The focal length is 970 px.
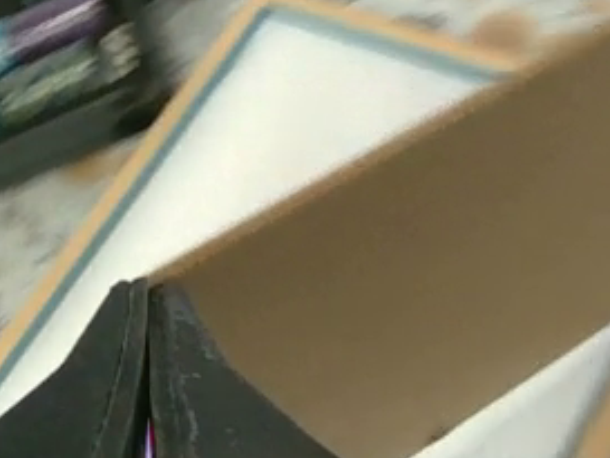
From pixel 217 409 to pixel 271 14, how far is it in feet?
2.003

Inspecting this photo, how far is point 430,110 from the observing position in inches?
23.92

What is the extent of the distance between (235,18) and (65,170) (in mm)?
160

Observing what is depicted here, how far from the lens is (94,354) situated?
107 mm

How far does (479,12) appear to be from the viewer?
634mm

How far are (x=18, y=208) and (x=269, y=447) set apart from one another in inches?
24.13

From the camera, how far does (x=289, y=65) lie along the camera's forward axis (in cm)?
65.2

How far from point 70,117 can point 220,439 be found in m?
0.564

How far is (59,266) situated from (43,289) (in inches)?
0.69

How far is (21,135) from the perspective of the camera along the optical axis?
2.040 feet

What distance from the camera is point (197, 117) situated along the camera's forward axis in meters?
0.652

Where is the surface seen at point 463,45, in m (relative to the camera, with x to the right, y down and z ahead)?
(0.096, -0.114, 0.616)

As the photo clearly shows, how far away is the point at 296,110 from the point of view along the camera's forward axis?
63.5 cm

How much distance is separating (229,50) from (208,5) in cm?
6.1

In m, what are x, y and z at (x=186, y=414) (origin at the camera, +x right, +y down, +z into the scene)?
(-0.011, 0.017, 0.090)

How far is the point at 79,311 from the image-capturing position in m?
0.605

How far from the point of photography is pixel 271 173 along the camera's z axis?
0.618 m

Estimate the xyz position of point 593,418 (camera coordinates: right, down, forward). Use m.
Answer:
(0.136, 0.091, 0.499)
